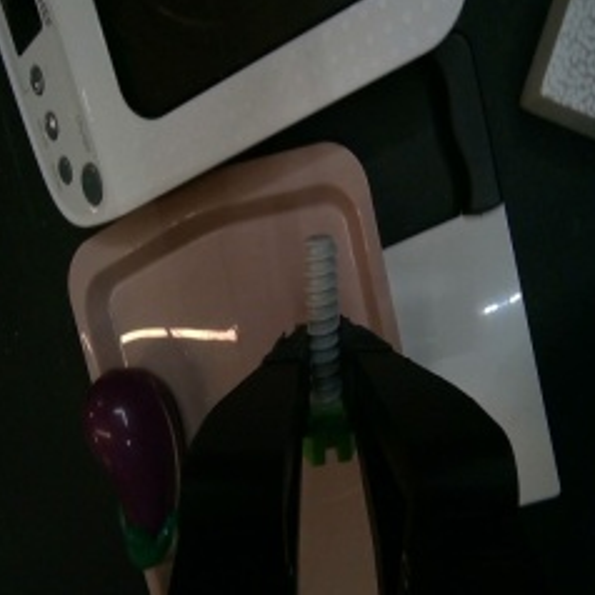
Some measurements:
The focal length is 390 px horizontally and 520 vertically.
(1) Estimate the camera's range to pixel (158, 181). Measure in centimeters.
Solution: Roughly 15.2 centimeters.
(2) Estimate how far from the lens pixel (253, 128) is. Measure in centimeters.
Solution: Roughly 14.3 centimeters.
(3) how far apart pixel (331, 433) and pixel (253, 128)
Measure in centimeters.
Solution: Roughly 8.5 centimeters.
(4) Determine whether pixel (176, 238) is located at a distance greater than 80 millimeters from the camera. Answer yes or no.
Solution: Yes.
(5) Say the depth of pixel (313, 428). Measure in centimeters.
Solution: Roughly 12.2 centimeters.
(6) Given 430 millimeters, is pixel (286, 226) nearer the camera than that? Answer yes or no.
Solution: Yes.
